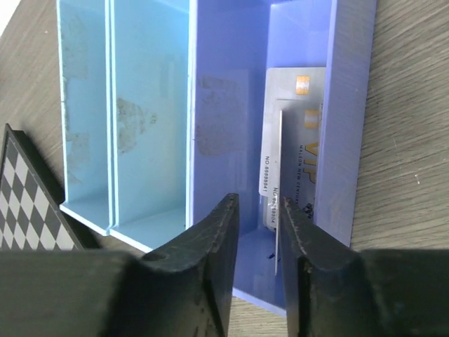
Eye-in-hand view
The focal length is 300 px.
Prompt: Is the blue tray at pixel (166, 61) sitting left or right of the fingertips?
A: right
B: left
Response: B

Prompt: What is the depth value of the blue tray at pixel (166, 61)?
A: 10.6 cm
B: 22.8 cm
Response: B

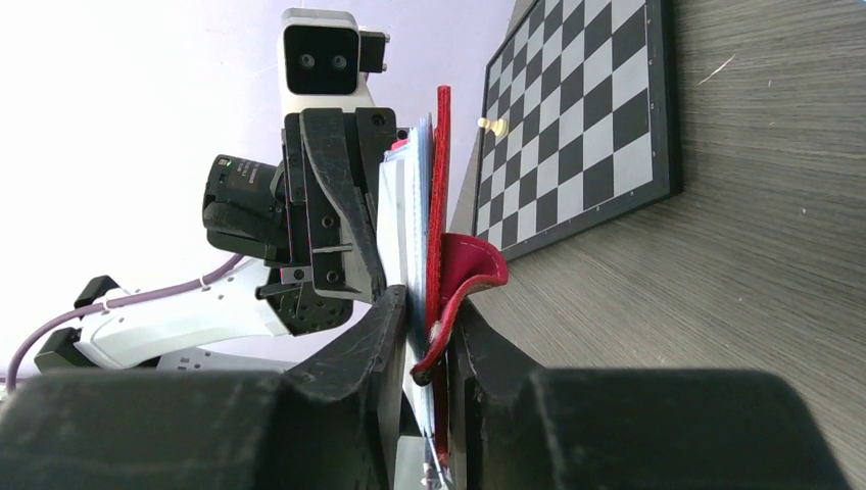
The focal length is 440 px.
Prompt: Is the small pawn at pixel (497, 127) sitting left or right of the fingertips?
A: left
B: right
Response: B

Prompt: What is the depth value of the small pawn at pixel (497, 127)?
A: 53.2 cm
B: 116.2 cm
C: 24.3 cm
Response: A

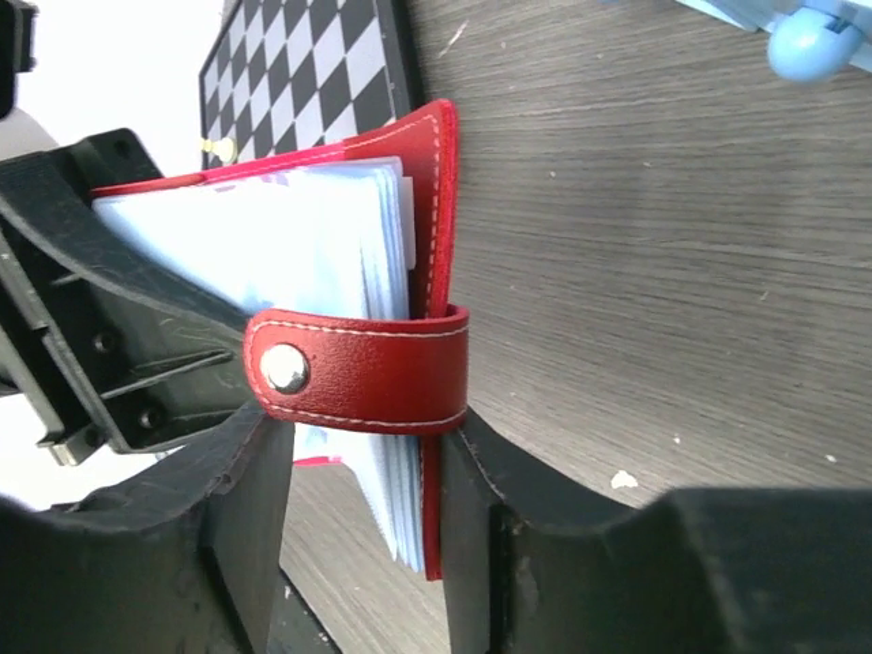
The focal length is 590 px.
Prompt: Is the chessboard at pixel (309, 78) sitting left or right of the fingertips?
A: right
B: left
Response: B

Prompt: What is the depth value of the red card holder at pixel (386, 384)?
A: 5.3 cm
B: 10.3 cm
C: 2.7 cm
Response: B

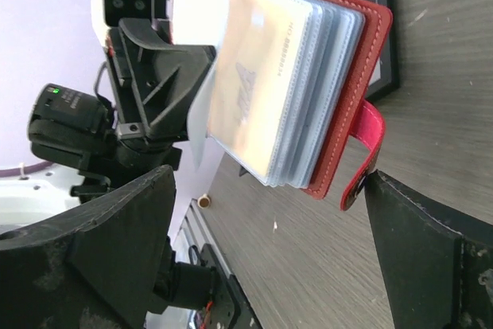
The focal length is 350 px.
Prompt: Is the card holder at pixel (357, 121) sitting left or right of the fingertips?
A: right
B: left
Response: A

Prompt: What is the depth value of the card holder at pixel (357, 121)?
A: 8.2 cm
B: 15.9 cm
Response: B

